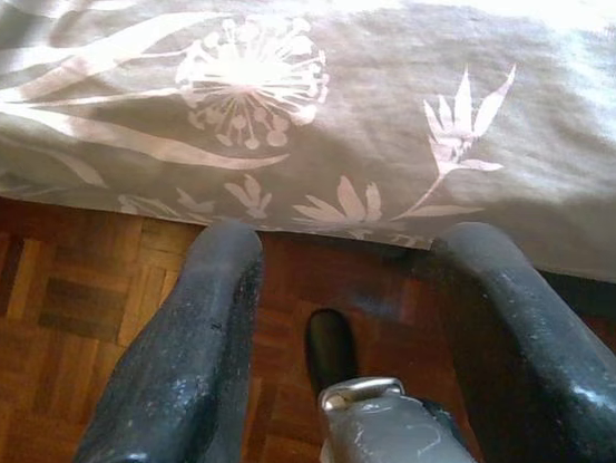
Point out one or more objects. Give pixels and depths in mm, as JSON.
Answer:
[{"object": "parquet floor", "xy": [56, 301], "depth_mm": 738}]

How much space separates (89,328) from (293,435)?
0.365 metres

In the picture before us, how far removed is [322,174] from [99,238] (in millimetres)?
577

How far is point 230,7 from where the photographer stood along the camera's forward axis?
10.12 inches

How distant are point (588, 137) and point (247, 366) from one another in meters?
0.243

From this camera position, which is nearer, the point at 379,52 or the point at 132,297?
the point at 379,52

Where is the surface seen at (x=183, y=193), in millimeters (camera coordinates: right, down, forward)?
(-86, -26, 311)

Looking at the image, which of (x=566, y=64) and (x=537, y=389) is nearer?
(x=537, y=389)

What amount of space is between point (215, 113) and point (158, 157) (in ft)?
0.168

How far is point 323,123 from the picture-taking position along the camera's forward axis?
0.259 meters

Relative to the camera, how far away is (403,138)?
0.257 meters

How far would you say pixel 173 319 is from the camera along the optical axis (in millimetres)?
66

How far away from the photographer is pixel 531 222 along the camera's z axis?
0.892ft

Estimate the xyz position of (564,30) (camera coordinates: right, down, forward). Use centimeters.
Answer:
(14.1, -11.0, 24.5)

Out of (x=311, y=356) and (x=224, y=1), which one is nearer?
(x=224, y=1)

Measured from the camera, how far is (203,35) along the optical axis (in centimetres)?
25.8

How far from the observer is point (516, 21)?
0.806 feet

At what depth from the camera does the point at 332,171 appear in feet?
0.897
